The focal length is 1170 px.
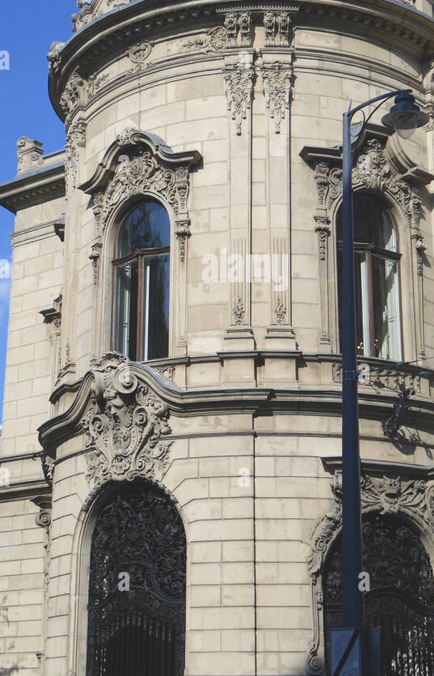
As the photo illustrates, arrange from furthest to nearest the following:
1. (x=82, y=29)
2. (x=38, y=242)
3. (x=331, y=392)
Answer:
1. (x=38, y=242)
2. (x=82, y=29)
3. (x=331, y=392)

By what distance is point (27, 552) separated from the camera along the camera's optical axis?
96.0ft

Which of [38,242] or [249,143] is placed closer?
[249,143]

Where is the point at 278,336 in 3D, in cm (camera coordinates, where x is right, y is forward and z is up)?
(107, 2036, 3)

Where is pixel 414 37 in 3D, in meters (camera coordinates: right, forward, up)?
(4.01, 23.57, 6.10)

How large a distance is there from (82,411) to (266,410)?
381 centimetres

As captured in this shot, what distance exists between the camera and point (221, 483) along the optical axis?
19716 mm

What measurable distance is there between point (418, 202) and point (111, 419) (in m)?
7.32

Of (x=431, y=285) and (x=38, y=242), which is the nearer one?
(x=431, y=285)

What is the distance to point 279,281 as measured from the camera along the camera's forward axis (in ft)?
67.9

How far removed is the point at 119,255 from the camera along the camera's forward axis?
23096mm

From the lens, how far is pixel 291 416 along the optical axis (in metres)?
20.0

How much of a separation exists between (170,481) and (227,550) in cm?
162

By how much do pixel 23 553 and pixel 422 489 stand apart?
12.3 metres

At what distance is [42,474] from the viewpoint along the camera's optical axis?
29.4 metres

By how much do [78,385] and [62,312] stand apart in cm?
238

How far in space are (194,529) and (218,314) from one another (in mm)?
3797

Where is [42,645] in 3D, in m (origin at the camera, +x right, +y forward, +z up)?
(-3.79, 25.80, -6.69)

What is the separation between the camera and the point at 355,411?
14.1 meters

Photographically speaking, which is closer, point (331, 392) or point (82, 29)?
point (331, 392)

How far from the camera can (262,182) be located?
21247 mm

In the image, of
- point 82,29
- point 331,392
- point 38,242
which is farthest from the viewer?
point 38,242

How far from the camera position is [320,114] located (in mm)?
22012
